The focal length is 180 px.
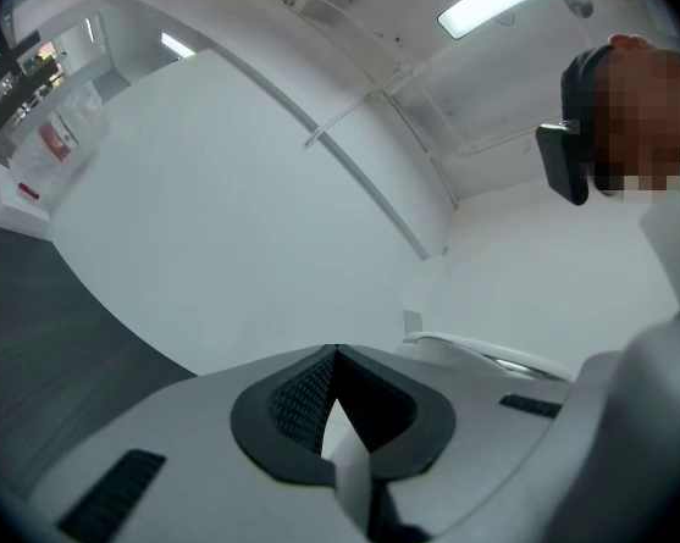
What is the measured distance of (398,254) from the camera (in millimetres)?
1291

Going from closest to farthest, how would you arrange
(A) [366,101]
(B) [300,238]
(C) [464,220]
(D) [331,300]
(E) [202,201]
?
(E) [202,201] < (B) [300,238] < (D) [331,300] < (A) [366,101] < (C) [464,220]

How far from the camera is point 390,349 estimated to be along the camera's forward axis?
3.990ft

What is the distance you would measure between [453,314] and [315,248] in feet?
3.455

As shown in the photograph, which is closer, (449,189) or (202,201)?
(202,201)

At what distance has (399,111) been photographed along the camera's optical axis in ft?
4.341

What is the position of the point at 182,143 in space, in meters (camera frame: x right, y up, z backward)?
(-0.707, 0.566, -0.552)

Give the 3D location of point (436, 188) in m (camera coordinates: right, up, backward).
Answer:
(0.946, 0.796, -1.578)

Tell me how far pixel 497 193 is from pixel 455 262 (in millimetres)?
937

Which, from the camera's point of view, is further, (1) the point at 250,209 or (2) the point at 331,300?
(2) the point at 331,300

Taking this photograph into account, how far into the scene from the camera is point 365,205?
1.129 meters

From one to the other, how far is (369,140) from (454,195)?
123.2 cm

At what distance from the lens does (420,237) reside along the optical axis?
1356 mm

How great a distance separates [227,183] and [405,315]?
1334mm

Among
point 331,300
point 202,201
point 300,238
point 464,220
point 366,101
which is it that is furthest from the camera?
point 464,220

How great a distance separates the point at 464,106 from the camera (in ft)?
3.811

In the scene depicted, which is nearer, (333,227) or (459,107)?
(333,227)

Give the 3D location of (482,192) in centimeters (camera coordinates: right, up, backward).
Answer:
(153.7, 82.3, -158.9)

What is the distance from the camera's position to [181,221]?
1.918 feet

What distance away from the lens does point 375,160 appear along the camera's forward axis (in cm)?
113.2

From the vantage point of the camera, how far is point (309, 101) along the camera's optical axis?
0.862 m

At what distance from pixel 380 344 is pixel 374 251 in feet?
1.995

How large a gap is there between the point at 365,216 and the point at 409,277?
0.586 metres
